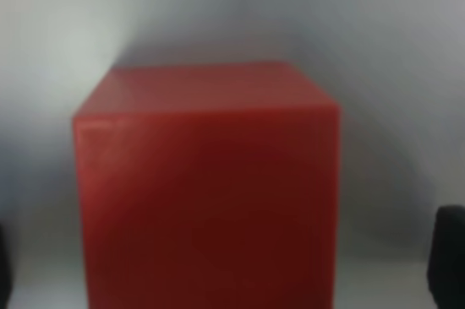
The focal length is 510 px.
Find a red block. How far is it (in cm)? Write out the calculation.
Pixel: (206, 187)
Opposite edges: (79, 185), (337, 185)
Span in pixels = 337 - 79 = 258 px
True span: about 4.5 cm
Distance from the camera = focal length * true span / span in pixels = 510 * 4.5 / 258 = 8.9 cm
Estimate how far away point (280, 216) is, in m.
0.090
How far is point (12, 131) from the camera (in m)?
0.131
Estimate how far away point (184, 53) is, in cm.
12.8
